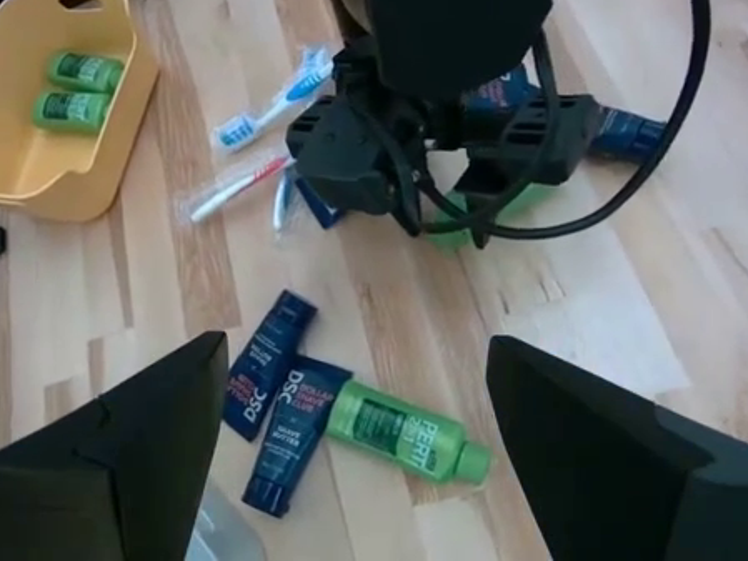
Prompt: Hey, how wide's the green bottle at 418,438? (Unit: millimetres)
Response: 35 mm

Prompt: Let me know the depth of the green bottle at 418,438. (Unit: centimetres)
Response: 31.8 cm

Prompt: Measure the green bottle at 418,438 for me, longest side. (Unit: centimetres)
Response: 9.7 cm

